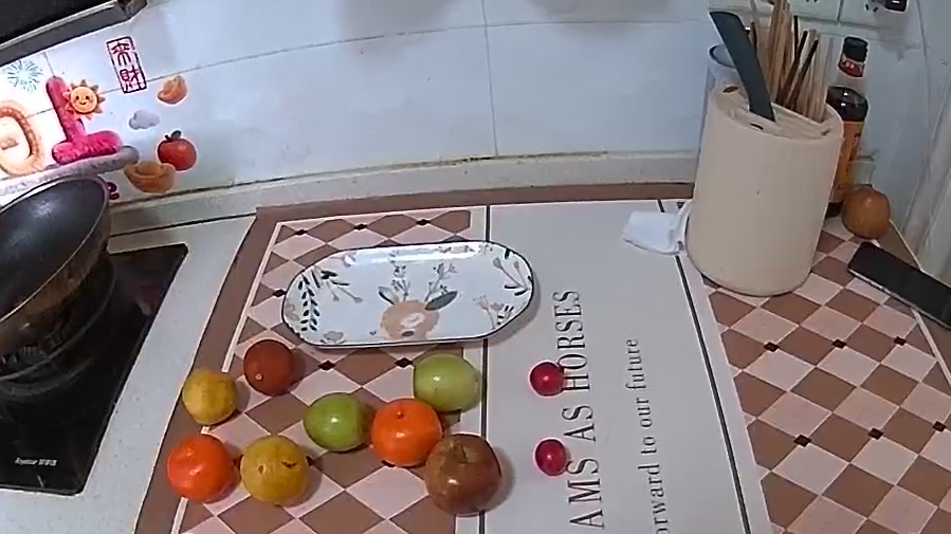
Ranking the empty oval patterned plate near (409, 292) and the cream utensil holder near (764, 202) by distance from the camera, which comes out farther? The empty oval patterned plate
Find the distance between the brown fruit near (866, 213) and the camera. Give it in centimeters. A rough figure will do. 74 centimeters
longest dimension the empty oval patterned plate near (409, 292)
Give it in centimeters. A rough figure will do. 29 centimeters
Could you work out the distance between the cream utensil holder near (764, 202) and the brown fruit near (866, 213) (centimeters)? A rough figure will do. 24 centimeters
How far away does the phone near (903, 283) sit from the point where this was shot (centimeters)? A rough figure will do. 69 centimeters
